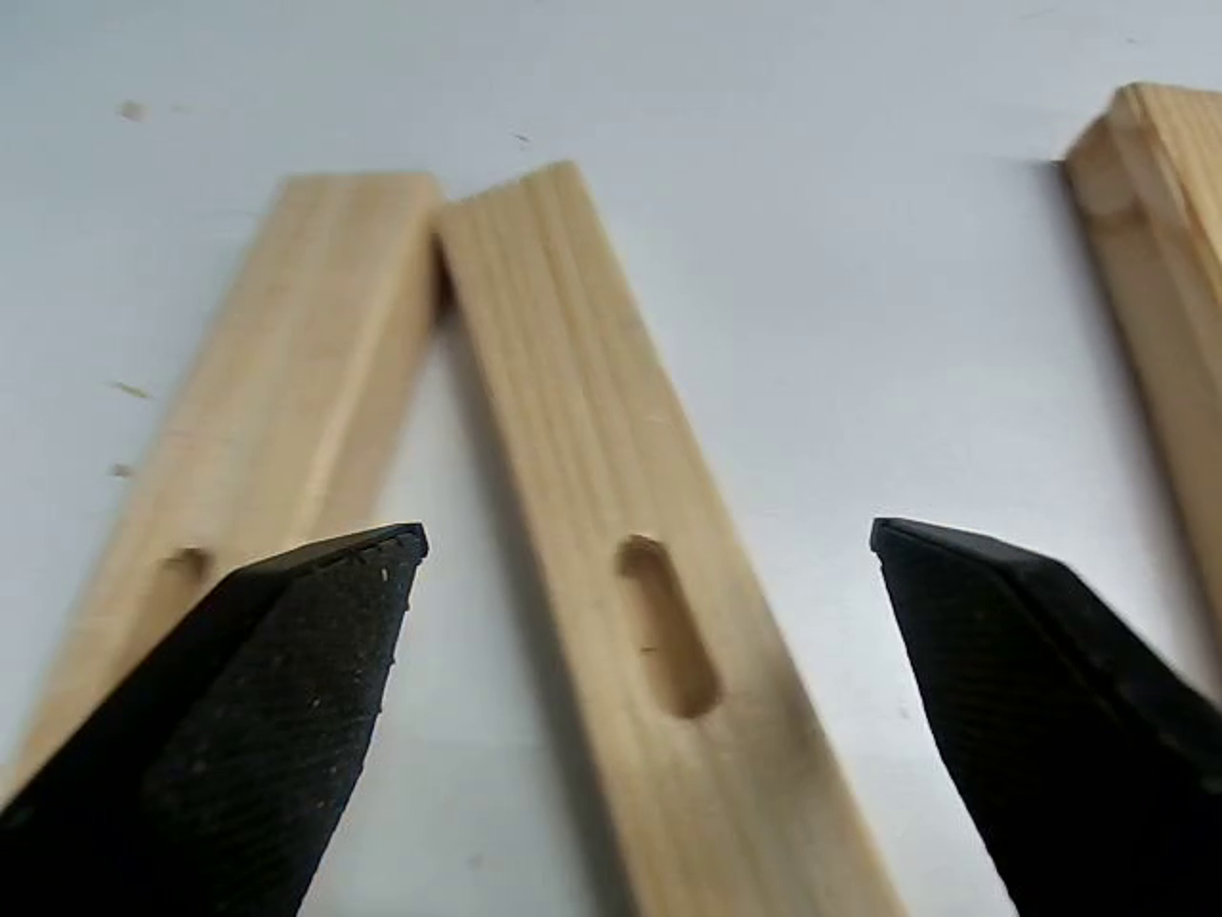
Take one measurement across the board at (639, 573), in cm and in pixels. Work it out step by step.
Actual size ≈ 3.7 cm
Edge pixels: (550, 612), (734, 533)
Apparent size = √((734 − 550)² + (612 − 533)²) = 200 px
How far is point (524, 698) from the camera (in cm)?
10.8
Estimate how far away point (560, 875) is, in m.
0.097
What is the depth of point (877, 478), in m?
0.127
